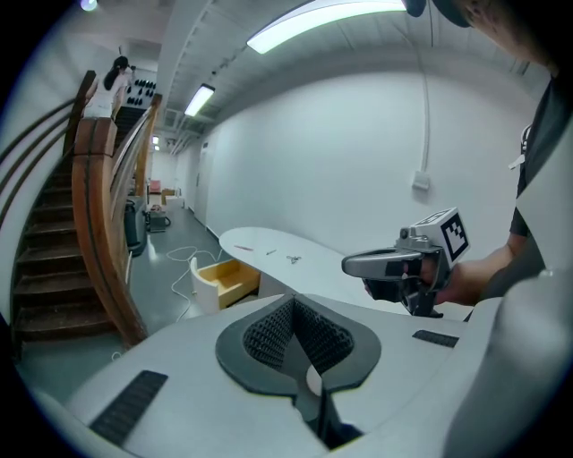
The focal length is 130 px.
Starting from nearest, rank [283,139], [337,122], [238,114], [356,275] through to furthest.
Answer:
[356,275] < [337,122] < [283,139] < [238,114]

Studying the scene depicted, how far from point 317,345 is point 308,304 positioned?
0.03 m

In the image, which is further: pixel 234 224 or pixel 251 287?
pixel 234 224

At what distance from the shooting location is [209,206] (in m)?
2.40

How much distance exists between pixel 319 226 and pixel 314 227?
0.04m

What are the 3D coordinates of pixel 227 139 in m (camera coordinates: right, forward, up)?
(-1.018, 1.883, 1.449)

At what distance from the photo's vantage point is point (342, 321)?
0.205ft

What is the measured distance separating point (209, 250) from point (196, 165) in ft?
8.80

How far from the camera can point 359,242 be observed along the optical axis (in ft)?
2.71

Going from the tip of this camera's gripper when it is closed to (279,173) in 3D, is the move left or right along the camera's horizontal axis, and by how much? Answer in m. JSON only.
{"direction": "left", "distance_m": 0.103}

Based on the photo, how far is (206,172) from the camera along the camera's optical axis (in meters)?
2.48

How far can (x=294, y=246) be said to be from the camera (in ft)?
2.83

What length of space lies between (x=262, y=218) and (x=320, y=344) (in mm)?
1384

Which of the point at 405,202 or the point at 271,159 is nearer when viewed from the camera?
the point at 405,202

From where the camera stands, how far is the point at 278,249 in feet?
2.56

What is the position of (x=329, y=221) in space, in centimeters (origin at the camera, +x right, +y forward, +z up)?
(28.8, 95.2, 4.7)

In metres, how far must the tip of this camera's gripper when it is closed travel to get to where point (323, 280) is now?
0.51

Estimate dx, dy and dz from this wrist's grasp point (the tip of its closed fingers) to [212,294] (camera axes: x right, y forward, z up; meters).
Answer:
(-0.330, 0.377, -0.226)

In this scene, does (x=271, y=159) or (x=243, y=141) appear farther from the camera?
(x=243, y=141)

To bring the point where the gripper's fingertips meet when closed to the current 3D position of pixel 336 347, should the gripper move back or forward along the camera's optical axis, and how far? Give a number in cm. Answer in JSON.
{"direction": "back", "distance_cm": 5.3}

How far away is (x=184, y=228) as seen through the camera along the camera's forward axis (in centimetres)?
241.2

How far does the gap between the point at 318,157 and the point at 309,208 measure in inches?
16.02

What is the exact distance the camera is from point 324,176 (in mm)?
951

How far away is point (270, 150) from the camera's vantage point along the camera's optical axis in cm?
128.2

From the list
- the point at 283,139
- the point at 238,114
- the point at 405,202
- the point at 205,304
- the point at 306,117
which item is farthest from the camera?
the point at 238,114

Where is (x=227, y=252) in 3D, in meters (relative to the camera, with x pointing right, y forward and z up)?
(-0.303, 0.622, -0.121)

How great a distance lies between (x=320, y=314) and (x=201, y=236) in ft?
9.10
